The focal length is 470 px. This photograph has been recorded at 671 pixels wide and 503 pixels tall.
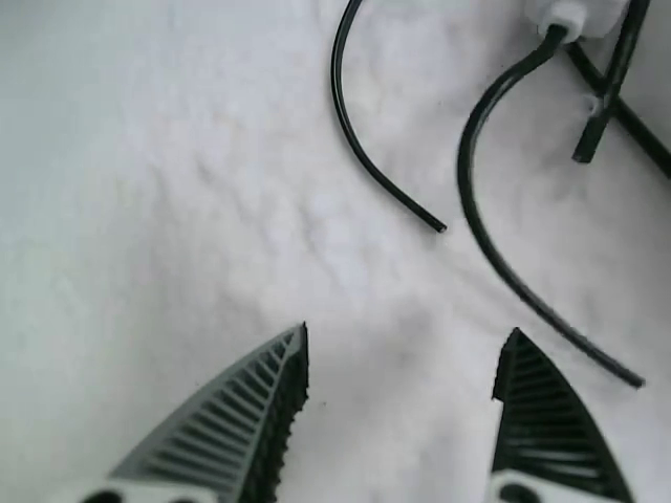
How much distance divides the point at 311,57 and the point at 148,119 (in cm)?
7.9

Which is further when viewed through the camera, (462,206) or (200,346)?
(200,346)

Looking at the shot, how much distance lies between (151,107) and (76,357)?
11.3 cm

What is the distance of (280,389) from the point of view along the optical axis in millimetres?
104

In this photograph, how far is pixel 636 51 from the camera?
15.3cm

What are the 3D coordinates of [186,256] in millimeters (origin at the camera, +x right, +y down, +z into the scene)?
(-61, 2, 192)

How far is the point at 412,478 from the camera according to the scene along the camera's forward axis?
152 mm

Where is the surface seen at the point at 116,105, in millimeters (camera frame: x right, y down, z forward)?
(-100, -67, 217)

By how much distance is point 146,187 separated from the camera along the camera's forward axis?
8.04 inches

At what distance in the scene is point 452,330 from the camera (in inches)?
6.15

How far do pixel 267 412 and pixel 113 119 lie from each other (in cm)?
17.5

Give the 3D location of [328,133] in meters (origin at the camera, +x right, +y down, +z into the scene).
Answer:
(-0.003, -0.045, 0.182)

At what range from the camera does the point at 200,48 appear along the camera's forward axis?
0.208m

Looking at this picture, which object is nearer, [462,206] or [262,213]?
[462,206]

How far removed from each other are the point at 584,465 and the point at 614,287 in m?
0.080

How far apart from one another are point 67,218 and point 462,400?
185 mm

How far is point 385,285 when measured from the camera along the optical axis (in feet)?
0.543

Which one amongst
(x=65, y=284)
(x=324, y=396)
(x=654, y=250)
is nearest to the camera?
(x=654, y=250)

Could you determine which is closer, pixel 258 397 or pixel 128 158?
pixel 258 397

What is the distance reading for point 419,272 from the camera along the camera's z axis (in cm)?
16.3

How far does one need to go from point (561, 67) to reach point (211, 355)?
0.161 meters

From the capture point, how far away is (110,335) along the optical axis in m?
0.197

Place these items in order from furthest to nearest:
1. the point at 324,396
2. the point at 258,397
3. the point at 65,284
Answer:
the point at 65,284
the point at 324,396
the point at 258,397
